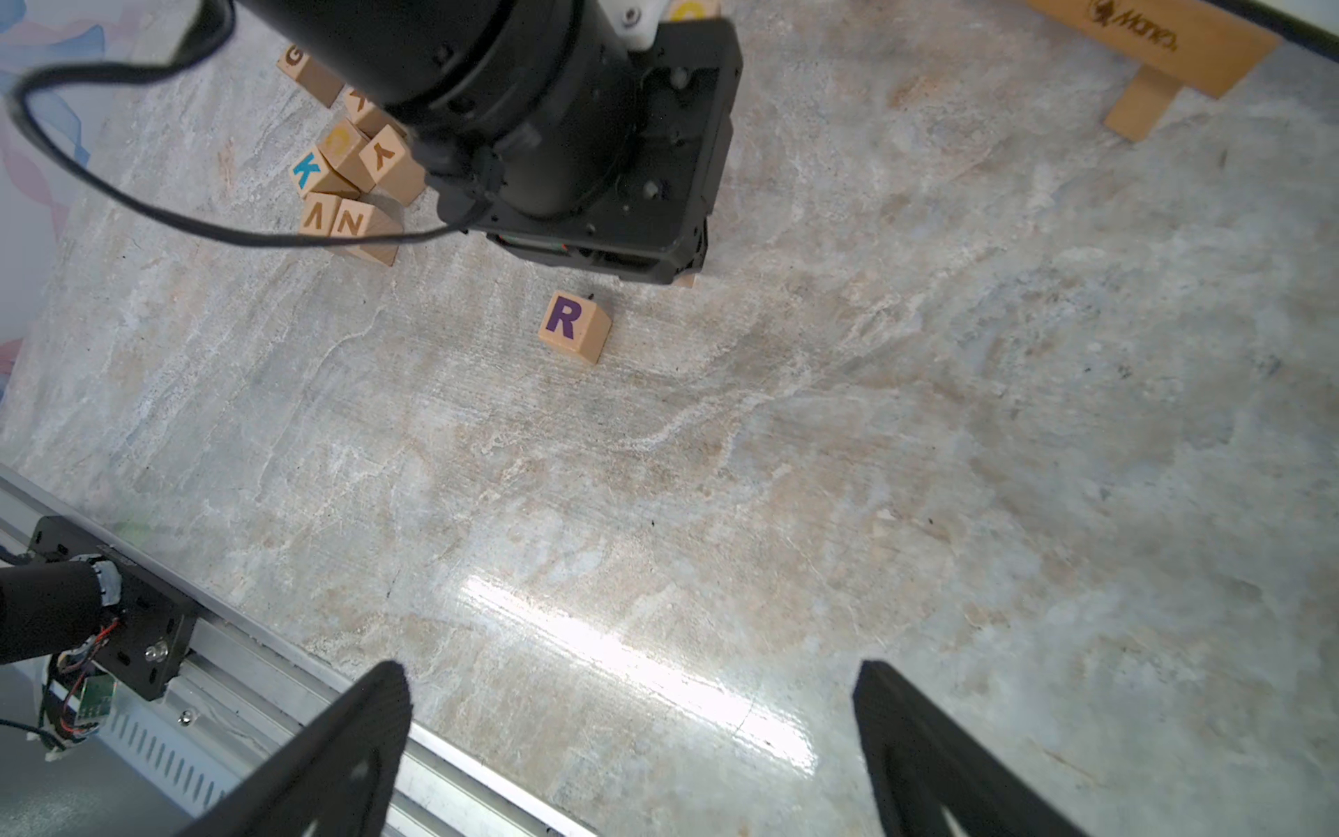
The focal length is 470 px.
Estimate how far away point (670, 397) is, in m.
0.28
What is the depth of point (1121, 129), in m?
0.23
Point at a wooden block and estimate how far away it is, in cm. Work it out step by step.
Pixel: (574, 329)
Endpoints: (545, 313), (606, 338)
Apparent size = √((606 - 545)² + (338 - 313)²) = 66 px
Real size ≈ 3.7 cm
Distance = focal length · real size / apparent size = 470 · 3.7 / 66 = 26.3 cm
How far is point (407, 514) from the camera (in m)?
0.32
